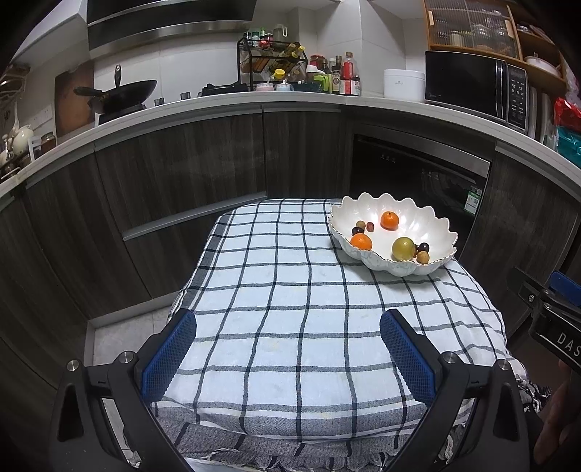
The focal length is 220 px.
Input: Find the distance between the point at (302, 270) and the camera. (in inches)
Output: ~16.1 inches
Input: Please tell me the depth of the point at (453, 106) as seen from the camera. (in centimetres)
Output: ~52.8 centimetres
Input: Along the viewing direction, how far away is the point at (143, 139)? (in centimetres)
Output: ~52.9 centimetres
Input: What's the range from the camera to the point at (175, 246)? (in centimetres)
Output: ~77.2 centimetres
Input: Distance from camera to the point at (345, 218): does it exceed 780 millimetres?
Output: Nope
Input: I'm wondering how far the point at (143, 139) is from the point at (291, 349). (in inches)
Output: ~27.5 inches
